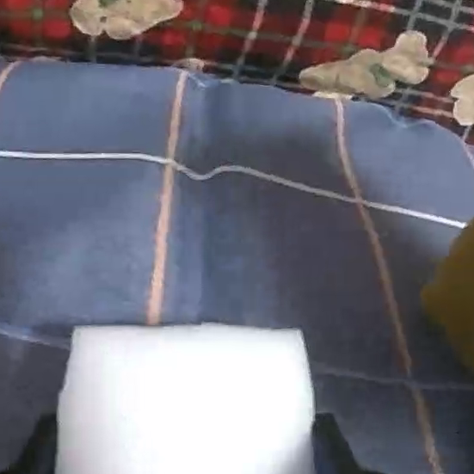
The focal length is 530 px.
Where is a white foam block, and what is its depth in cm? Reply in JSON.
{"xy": [184, 429], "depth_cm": 10.6}
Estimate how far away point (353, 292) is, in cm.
18.7
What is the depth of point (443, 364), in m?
0.172
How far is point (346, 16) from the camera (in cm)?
24.2
